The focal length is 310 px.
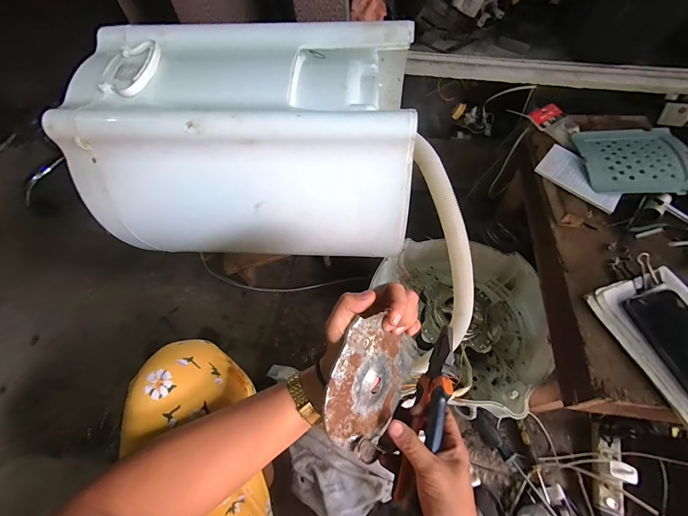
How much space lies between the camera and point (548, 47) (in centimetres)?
70.2

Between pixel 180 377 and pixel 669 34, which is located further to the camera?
pixel 669 34

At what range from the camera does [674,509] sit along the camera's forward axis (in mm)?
591

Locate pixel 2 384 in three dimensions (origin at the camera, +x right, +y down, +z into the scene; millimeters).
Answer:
(-865, 319, 788)

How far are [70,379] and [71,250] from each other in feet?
1.403

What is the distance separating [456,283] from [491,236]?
431 millimetres

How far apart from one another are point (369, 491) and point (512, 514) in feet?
0.902

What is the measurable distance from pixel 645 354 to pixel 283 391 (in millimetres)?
518

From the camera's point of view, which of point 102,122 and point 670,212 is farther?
point 670,212

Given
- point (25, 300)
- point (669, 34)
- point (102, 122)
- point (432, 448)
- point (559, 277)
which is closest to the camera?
point (432, 448)

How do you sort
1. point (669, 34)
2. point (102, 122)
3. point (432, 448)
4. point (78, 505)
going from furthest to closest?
point (669, 34) > point (102, 122) > point (432, 448) > point (78, 505)

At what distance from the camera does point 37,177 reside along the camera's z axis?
103.4cm

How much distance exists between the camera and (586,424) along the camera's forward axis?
68.2 cm

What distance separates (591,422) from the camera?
68.4 centimetres

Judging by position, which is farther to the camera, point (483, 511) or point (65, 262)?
point (65, 262)

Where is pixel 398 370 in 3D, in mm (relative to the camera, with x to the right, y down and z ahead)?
(61, 125, 345)

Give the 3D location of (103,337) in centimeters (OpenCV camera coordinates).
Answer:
(-66.6, 22.1, 86.3)

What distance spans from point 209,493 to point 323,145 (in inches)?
17.19

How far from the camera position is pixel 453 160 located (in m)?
0.876

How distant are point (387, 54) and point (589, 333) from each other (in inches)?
25.04

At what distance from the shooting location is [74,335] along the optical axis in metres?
0.874

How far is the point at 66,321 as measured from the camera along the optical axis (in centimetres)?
89.4

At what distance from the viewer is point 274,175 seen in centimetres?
49.8
